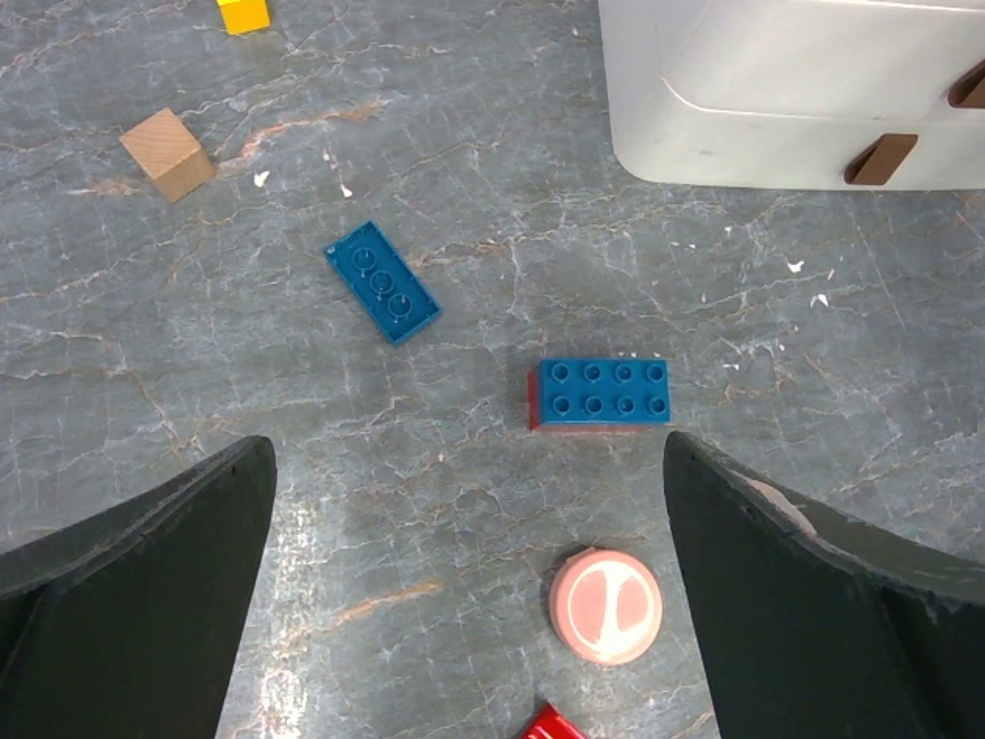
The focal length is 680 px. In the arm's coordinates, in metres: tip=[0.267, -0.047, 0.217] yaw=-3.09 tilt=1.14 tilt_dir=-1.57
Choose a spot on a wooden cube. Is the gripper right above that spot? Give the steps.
Wooden cube: at (164, 147)
Going straight down, the gripper lands at: (428, 503)
Error right in the image ≈ -0.137 m
Error up in the image ≈ 0.176 m
Image right, in the arm's axes = (cos(yaw), sin(yaw)) = (cos(-3.09), sin(-3.09)) = (-0.999, -0.052)
Image up, in the arm's axes = (-sin(yaw), cos(yaw)) = (0.052, -0.999)
Move = error right · image right + error up · image up = -0.137 · (-0.999, -0.052) + 0.176 · (0.052, -0.999) = (0.146, -0.169) m
Goal = tip + move = (0.267, -0.047) + (0.146, -0.169) = (0.413, -0.216) m
Distance to move = √(0.146² + (-0.169)²) = 0.223 m
Lined up (within 0.02 m)? 0.223 ≥ 0.02, so no
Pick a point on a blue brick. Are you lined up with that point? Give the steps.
Blue brick: at (398, 301)
Going straight down, the gripper lands at: (428, 503)
Error right in the image ≈ -0.018 m
Error up in the image ≈ 0.105 m
Image right, in the arm's axes = (cos(yaw), sin(yaw)) = (cos(-3.09), sin(-3.09)) = (-0.999, -0.052)
Image up, in the arm's axes = (-sin(yaw), cos(yaw)) = (0.052, -0.999)
Move = error right · image right + error up · image up = -0.018 · (-0.999, -0.052) + 0.105 · (0.052, -0.999) = (0.023, -0.104) m
Goal = tip + move = (0.267, -0.047) + (0.023, -0.104) = (0.290, -0.151) m
Distance to move = √(0.023² + (-0.104)²) = 0.107 m
Lined up (within 0.02 m)? 0.107 ≥ 0.02, so no
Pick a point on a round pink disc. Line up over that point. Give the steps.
Round pink disc: at (603, 602)
Going straight down, the gripper lands at: (428, 503)
Error right in the image ≈ 0.087 m
Error up in the image ≈ -0.049 m
Image right, in the arm's axes = (cos(yaw), sin(yaw)) = (cos(-3.09), sin(-3.09)) = (-0.999, -0.052)
Image up, in the arm's axes = (-sin(yaw), cos(yaw)) = (0.052, -0.999)
Move = error right · image right + error up · image up = 0.087 · (-0.999, -0.052) + (-0.049) · (0.052, -0.999) = (-0.089, 0.044) m
Goal = tip + move = (0.267, -0.047) + (-0.089, 0.044) = (0.178, -0.003) m
Distance to move = √((-0.089)² + 0.044²) = 0.099 m
Lined up already (within 0.02 m)? 0.099 ≥ 0.02, so no
